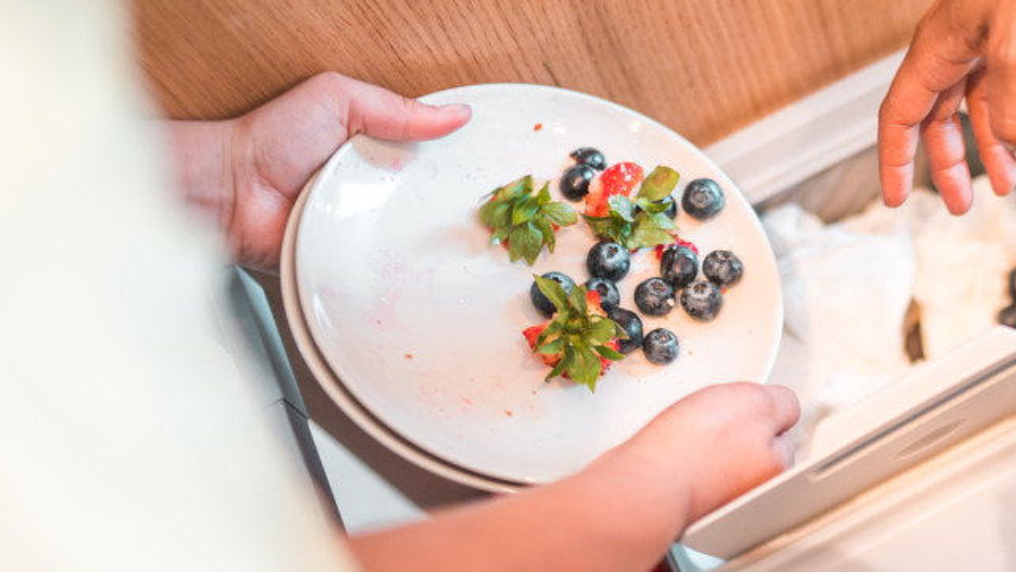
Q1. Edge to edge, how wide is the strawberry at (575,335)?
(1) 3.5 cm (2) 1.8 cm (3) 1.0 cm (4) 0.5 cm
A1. 1

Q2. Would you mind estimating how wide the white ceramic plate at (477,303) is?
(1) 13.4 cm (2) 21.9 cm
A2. 2

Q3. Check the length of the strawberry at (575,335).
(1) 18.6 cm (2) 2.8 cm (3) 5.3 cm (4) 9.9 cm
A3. 3

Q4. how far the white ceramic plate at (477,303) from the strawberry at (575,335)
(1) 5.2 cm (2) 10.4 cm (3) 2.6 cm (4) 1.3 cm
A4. 1

